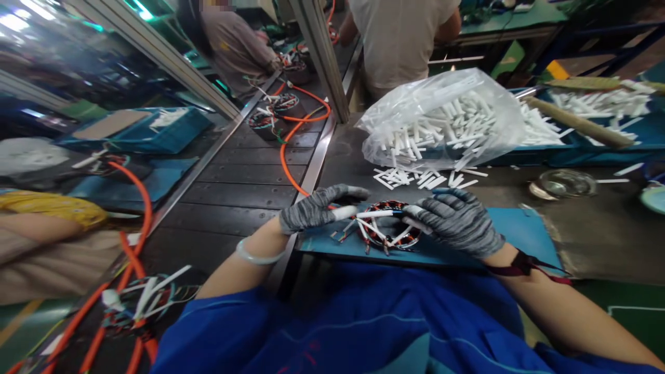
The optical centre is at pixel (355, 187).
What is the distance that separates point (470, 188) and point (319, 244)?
0.412 meters

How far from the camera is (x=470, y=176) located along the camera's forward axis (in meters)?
0.438

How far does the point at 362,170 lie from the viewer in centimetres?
49.0

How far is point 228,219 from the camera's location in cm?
50.0

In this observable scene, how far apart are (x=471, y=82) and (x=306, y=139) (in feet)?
1.747

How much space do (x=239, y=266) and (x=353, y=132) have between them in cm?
58.1

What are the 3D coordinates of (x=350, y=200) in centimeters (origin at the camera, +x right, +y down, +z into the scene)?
(-1.0, 3.5, 33.5)

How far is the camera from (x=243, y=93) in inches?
50.76

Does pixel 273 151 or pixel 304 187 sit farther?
pixel 273 151

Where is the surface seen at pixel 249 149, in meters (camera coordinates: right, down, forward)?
(-0.434, -0.209, 0.667)

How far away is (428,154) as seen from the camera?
0.398 meters

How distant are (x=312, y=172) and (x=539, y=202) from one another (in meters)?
0.599

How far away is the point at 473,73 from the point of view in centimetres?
26.4

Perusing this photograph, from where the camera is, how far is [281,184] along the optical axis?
52.7 centimetres

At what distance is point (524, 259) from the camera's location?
0.215 metres

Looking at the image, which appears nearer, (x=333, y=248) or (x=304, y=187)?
(x=333, y=248)

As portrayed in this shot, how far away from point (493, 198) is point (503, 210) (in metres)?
0.040

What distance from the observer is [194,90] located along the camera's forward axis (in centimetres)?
64.2

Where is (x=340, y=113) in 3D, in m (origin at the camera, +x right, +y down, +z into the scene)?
(-0.056, -0.353, 0.585)

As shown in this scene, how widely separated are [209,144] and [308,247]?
2.621ft

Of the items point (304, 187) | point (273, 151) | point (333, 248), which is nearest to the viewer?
point (333, 248)

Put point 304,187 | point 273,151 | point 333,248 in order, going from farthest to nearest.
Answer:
point 273,151 > point 304,187 > point 333,248
